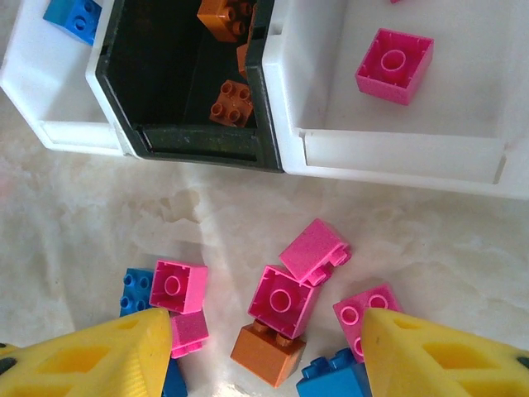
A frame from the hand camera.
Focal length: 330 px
If you index the photo as a matrix with rows counted from the top, does the orange brick at 269,355 sit in a later row than the blue lego at 76,16?
yes
In the camera's view, should the gripper head right or left to get from the blue lego at 76,16 to the pink lego at 397,59?
right
Sorting by position in the frame with the highest in the image listed first, which of the pink brick at 283,301 or the pink lego at 397,59 comes first?
the pink lego
Which one, the orange brick at 269,355 or the pink lego at 397,59, is not the rightmost of the two?
the orange brick
If the camera image were mistakenly flipped horizontally, would the blue lego at 76,16 appear to the right or left of the gripper?
right
